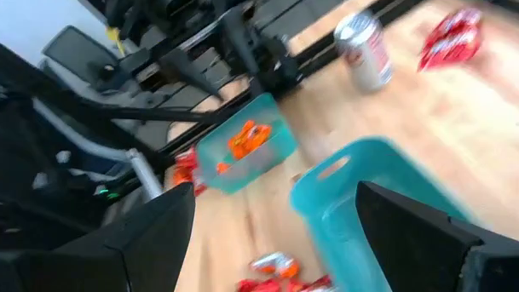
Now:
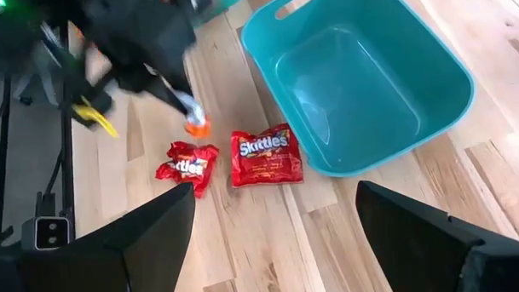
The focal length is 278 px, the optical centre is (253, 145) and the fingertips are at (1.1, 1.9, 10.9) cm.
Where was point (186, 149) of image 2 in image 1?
[252, 286]
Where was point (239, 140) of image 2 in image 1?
[294, 287]
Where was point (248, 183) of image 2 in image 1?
out of view
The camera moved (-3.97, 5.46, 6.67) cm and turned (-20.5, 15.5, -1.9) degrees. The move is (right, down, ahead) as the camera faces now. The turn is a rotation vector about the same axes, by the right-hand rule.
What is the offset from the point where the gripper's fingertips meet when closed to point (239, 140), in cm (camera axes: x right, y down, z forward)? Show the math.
Same point in image 1: (294, 287)
Lens distortion: small, but the point shifts too little to triangulate reliably
Depth ≈ 33.7 cm
Right of the camera = (x - centre x) * depth / focal length = (239 - 253) * 33.7 / 278 = -1.7 cm
Down from the camera = (y - centre y) * depth / focal length = (140 - 145) * 33.7 / 278 = -0.6 cm
From the fingertips = (right, down, depth) - fingertips = (-1.7, -0.6, 33.7) - (1.1, 1.9, 10.9) = (-2.8, -2.5, 22.8) cm
Between the fingers? no
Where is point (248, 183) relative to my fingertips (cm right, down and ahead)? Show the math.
Same point in image 1: out of view, so can't triangulate
Depth ≈ 32.7 cm
Right of the camera = (x - centre x) * depth / focal length = (248 - 253) * 32.7 / 278 = -0.6 cm
Down from the camera = (y - centre y) * depth / focal length = (183 - 145) * 32.7 / 278 = 4.5 cm
From the fingertips = (right, down, depth) - fingertips = (-0.6, 4.5, 32.7) - (1.1, 1.9, 10.9) = (-1.7, 2.6, 21.8) cm
Between the fingers? no
